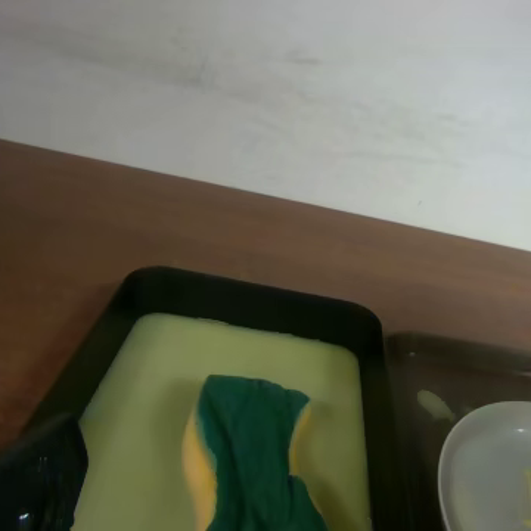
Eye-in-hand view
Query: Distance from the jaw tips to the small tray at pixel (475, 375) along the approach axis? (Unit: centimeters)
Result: roughly 24.7 centimetres
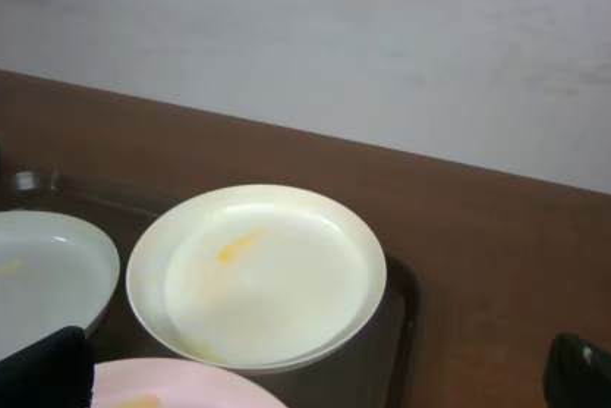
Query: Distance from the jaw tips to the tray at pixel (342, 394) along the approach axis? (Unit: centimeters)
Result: roughly 14.0 centimetres
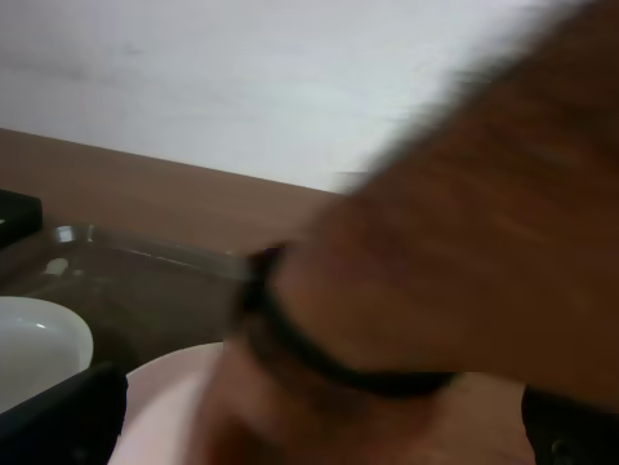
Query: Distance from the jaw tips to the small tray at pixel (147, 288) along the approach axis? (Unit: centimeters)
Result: roughly 27.2 centimetres
